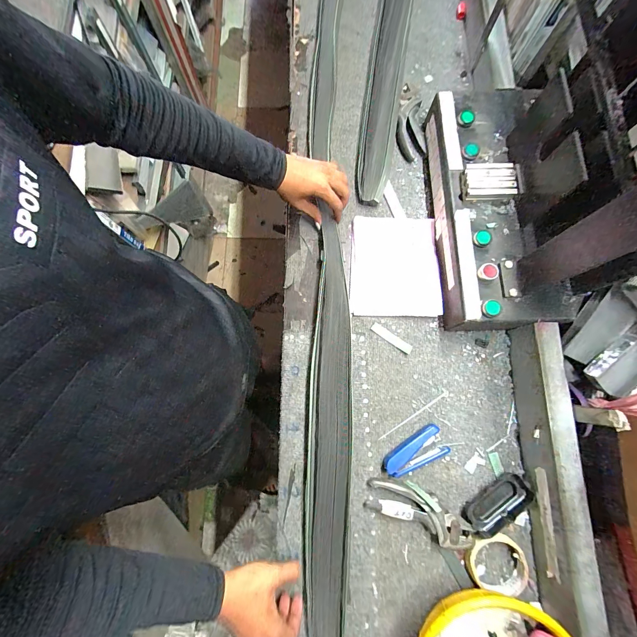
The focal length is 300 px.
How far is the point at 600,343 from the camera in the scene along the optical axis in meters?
0.47

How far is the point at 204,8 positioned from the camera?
4.266 feet

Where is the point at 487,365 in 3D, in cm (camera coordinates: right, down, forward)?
(30.8, 8.5, 55.6)

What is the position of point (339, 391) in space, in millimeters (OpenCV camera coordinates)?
(39, 132, 549)

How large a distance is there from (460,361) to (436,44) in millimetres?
698

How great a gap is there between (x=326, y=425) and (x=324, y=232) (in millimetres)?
358

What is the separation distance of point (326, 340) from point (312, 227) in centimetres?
22.6

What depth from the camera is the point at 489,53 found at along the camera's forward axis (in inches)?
24.39

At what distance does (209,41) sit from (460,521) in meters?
1.97

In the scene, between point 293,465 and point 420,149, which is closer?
point 293,465

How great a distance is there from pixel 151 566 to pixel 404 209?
0.70m

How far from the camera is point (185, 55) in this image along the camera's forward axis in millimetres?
1048

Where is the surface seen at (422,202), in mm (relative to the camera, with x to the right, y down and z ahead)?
(215, -240, 628)

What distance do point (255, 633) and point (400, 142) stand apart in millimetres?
856

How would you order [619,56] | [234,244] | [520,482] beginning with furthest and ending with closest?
[234,244], [520,482], [619,56]

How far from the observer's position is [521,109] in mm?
543

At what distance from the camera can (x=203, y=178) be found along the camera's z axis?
4.992 feet

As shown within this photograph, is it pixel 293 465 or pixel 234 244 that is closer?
pixel 293 465

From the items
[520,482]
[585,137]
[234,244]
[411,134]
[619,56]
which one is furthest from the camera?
[234,244]

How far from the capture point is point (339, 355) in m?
0.56

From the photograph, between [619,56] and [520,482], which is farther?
[520,482]

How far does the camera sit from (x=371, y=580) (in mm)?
490

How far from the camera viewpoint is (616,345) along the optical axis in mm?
466
